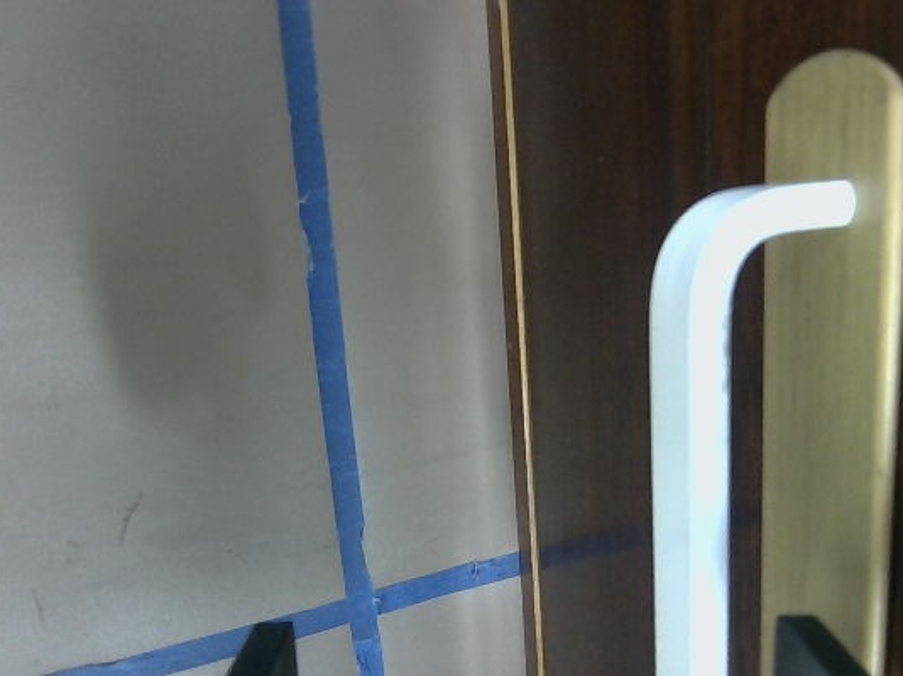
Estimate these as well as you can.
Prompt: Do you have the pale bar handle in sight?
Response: yes

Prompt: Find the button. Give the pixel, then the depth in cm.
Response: no button in view

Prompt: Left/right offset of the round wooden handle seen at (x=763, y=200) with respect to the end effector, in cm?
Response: can't see any round wooden handle

